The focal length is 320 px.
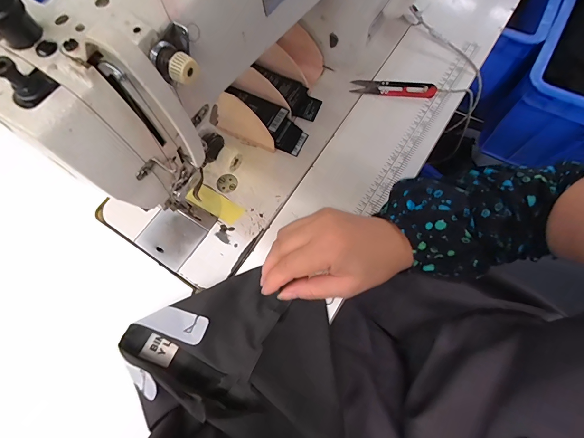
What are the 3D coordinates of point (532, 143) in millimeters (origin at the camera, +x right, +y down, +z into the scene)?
(421, -133, 567)

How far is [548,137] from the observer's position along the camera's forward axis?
0.545 meters

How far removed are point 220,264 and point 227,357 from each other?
9.6 centimetres

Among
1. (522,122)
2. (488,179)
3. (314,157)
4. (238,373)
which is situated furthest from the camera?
(522,122)

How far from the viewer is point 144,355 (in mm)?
314

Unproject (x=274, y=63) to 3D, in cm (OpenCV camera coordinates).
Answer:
(-2.2, -19.0, 39.5)

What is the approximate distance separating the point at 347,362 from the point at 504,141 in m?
0.496

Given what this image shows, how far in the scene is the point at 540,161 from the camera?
586 millimetres

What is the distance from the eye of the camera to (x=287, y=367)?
30.4cm

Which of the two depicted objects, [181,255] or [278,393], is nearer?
[278,393]

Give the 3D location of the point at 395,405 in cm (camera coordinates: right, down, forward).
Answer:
(12.0, 21.6, 37.5)

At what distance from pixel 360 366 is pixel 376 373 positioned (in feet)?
0.085

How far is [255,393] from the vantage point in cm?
28.6

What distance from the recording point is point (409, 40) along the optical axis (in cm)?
44.0

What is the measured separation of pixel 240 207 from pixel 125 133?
19.1 cm

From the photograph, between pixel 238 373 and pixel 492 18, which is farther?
pixel 492 18

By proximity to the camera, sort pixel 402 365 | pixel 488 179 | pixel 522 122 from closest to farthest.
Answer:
1. pixel 488 179
2. pixel 402 365
3. pixel 522 122

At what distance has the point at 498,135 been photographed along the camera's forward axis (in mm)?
589

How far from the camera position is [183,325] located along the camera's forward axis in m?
0.307

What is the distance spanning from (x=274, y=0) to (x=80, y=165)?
0.562 feet

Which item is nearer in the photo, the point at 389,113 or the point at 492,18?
the point at 389,113

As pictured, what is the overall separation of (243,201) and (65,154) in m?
0.215

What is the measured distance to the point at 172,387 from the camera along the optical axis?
27.8 centimetres
